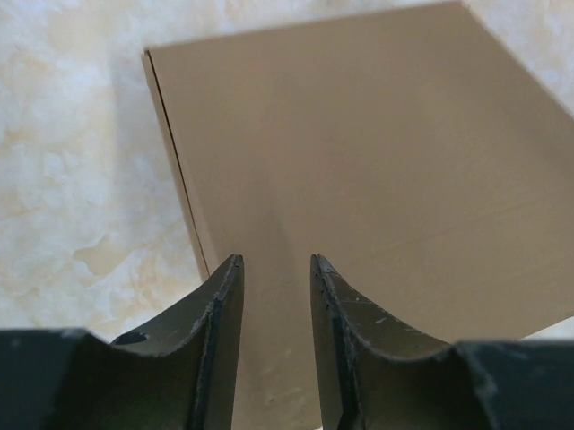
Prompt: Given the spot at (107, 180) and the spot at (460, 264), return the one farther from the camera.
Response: The spot at (107, 180) lies farther out.

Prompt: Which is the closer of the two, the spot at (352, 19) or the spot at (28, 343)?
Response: Looks like the spot at (28, 343).

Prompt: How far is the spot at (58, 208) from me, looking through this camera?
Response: I'd estimate 28.9 centimeters.

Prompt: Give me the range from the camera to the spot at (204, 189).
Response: 20.3 centimeters from the camera.

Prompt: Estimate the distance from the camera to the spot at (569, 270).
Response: 20.2 centimeters from the camera.

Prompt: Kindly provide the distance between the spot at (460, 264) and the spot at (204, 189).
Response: Approximately 13.6 centimeters.

